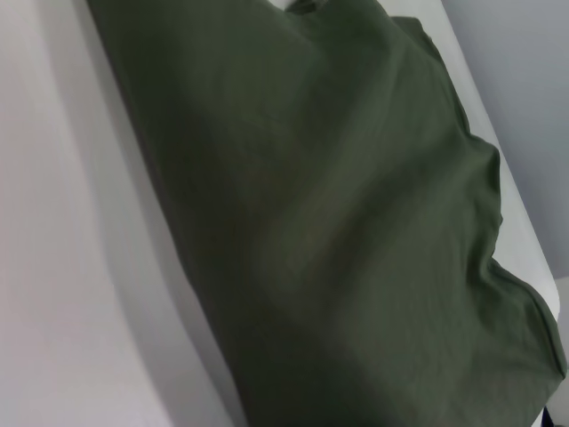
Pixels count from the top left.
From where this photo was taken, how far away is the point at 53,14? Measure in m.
0.175 m

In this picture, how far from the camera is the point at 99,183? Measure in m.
0.169 m

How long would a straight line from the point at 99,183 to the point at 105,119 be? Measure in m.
0.024 m

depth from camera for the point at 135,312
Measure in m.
0.165 m

